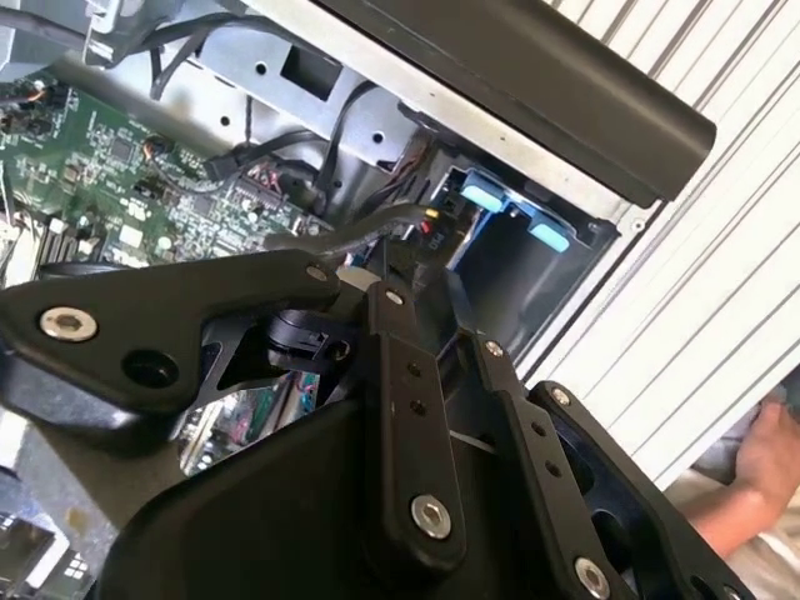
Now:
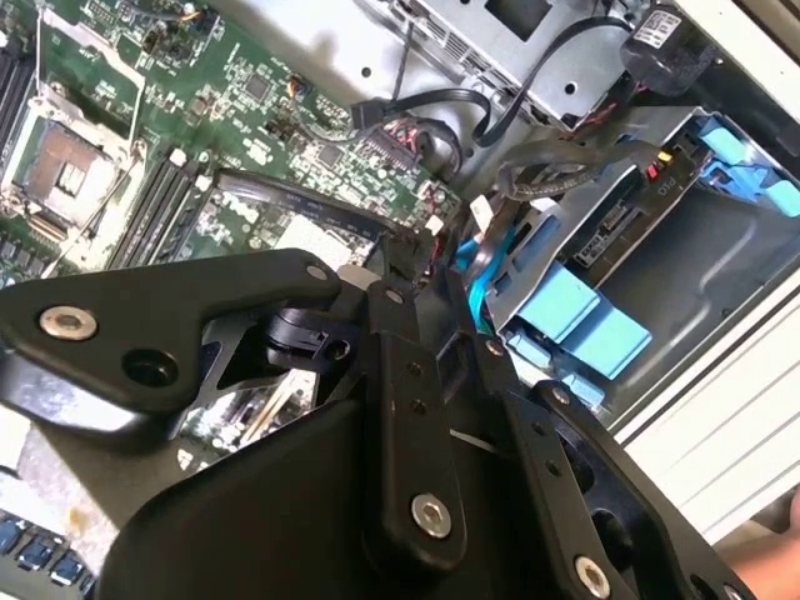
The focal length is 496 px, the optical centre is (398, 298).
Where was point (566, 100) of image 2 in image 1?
[377, 148]
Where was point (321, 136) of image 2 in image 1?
[191, 189]
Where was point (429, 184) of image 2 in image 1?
[300, 220]
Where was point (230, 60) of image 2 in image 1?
[91, 128]
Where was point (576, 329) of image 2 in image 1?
hidden
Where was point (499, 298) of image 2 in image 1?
hidden
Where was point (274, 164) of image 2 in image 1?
[154, 218]
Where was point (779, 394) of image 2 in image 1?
[678, 367]
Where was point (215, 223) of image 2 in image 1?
hidden
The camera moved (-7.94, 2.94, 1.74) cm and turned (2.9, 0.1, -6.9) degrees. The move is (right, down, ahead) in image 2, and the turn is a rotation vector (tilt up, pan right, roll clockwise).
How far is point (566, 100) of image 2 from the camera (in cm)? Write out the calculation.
In image 1: (377, 148)
Lens distortion: small
With the camera's turn undone = (377, 148) rotated by (-2.9, -0.1, 6.9) degrees = (393, 173)
Disparity in x = 393 - 566 = -173 px
Pixels from centre = 393 - 398 = -5 px
Depth = (focal length · move right - pixels from centre · move ahead) / disparity = (496 · (-7.94) - (-5) · 1.74) / (-173) = (-3938.24 - (-8.7)) / (-173) = -3929.54 / (-173) = 22.7 cm
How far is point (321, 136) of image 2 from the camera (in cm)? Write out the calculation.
In image 1: (191, 189)
Lens distortion: small
With the camera's turn undone = (191, 189) rotated by (-2.9, -0.1, 6.9) degrees = (205, 191)
Disparity in x = 205 - 321 = -116 px
Pixels from centre = 205 - 398 = -193 px
Depth = (focal length · move right - pixels from centre · move ahead) / disparity = (496 · (-7.94) - (-193) · 1.74) / (-116) = (-3938.24 - (-335.82)) / (-116) = -3602.42 / (-116) = 31.1 cm
